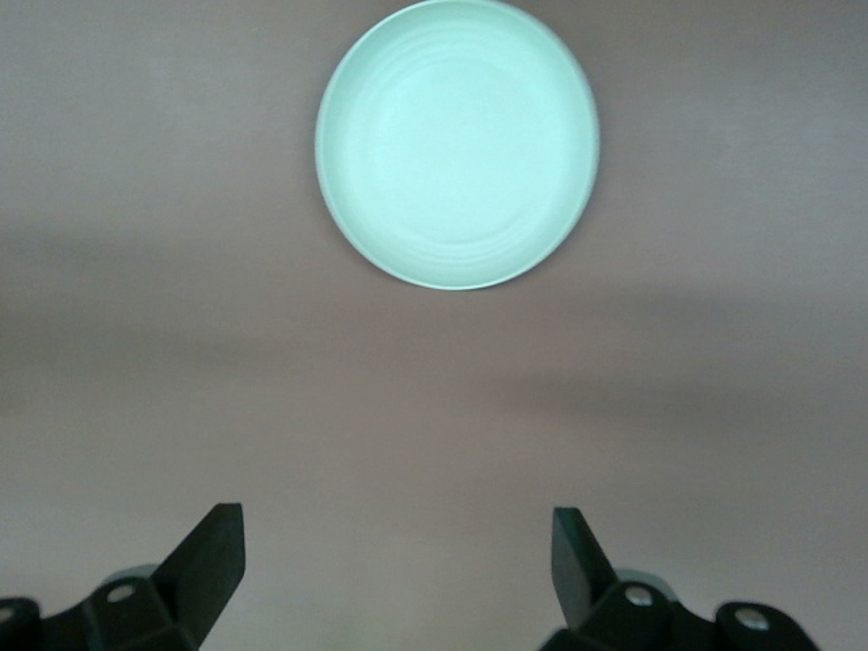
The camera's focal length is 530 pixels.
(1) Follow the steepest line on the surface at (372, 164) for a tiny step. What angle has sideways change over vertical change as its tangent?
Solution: approximately 83°
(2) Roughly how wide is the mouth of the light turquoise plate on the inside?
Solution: approximately 8.6 inches
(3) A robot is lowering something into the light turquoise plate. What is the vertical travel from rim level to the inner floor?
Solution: approximately 0.7 inches
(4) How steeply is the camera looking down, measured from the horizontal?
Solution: approximately 75°
